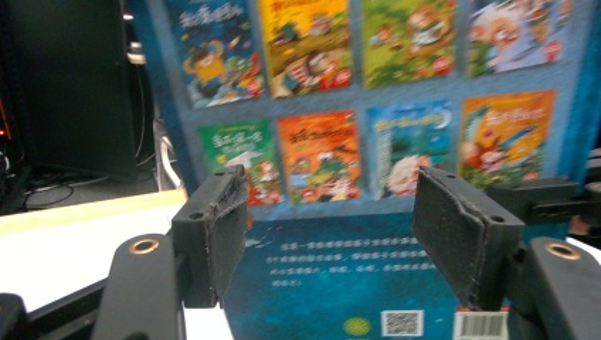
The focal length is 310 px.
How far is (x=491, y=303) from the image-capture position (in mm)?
75

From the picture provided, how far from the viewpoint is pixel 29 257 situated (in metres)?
0.313

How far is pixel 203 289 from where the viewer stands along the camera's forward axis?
0.073 meters

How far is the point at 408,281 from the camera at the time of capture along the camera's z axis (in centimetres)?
17.4

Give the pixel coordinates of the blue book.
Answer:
(369, 142)

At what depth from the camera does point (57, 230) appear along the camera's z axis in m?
0.362

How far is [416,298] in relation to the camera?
17.5cm

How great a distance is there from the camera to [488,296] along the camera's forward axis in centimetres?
7.5
